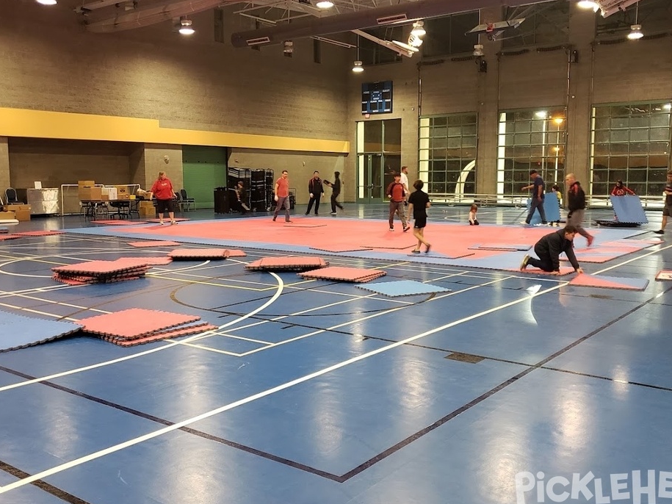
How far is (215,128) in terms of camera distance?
3220 centimetres

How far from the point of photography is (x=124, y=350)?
674 cm

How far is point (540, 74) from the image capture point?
109ft

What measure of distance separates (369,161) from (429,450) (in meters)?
36.9

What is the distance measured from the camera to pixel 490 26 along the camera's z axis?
28.7m

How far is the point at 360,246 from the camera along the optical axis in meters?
15.4

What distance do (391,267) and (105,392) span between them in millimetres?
7849

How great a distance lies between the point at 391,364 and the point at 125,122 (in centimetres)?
2528

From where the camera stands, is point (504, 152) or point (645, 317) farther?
point (504, 152)

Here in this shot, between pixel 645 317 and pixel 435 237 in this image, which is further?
pixel 435 237

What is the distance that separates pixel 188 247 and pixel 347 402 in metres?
11.6

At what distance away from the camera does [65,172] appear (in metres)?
27.6

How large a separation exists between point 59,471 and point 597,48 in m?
33.5

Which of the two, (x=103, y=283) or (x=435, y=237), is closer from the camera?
(x=103, y=283)

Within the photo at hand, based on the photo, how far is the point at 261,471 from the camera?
3925mm

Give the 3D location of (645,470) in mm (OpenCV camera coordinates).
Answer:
(1912, 1347, 3901)

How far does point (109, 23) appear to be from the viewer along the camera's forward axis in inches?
1024

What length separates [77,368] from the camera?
20.0ft

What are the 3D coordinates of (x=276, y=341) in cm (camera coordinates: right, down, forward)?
(-66, 99, 702)

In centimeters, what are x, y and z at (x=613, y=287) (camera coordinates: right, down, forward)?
(441, 56, 1000)

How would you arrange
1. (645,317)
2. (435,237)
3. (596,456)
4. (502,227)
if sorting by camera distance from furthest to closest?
(502,227), (435,237), (645,317), (596,456)

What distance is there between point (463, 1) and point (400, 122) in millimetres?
16601

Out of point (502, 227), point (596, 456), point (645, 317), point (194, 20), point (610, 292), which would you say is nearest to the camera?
point (596, 456)
